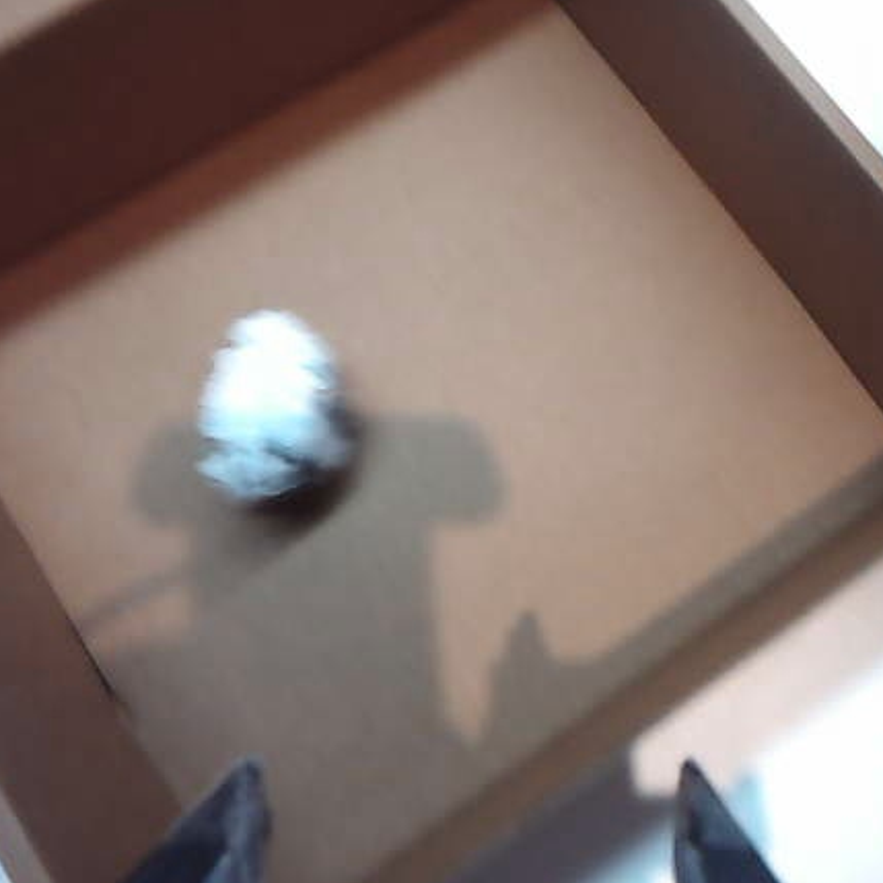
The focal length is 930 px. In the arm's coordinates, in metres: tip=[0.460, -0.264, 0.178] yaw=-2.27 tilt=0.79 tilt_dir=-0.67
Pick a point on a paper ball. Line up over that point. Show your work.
Paper ball: pixel (270, 406)
Going straight down, the gripper lands at: (532, 741)
Gap right in the picture ≈ -0.061 m
Gap up in the picture ≈ 0.073 m
Picture right, in the arm's axes = (cos(yaw), sin(yaw)) = (cos(-2.27), sin(-2.27)) = (-0.644, -0.765)
Picture up, in the arm's axes = (-sin(yaw), cos(yaw)) = (0.765, -0.644)
Move = gap right × picture right + gap up × picture up = -0.061 × (-0.644, -0.765) + 0.073 × (0.765, -0.644) = (0.095, 0.000) m
Target = tip + move = (0.460, -0.264) + (0.095, 0.000) = (0.555, -0.264) m
Distance to move = √(0.095² + 0.000²) = 0.095 m
Lined up already (within 0.02 m)? 0.095 ≥ 0.02, so no
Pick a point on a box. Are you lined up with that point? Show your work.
Box: pixel (655, 334)
Going straight down, the gripper lands at: (532, 741)
Gap right in the picture ≈ 0.029 m
Gap up in the picture ≈ 0.103 m
Picture right, in the arm's axes = (cos(yaw), sin(yaw)) = (cos(-2.27), sin(-2.27)) = (-0.644, -0.765)
Picture up, in the arm's axes = (-sin(yaw), cos(yaw)) = (0.765, -0.644)
Move = gap right × picture right + gap up × picture up = 0.029 × (-0.644, -0.765) + 0.103 × (0.765, -0.644) = (0.060, -0.089) m
Target = tip + move = (0.460, -0.264) + (0.060, -0.089) = (0.520, -0.353) m
Distance to move = √(0.060² + (-0.089)²) = 0.107 m
Lined up (within 0.02 m)? 0.107 ≥ 0.02, so no
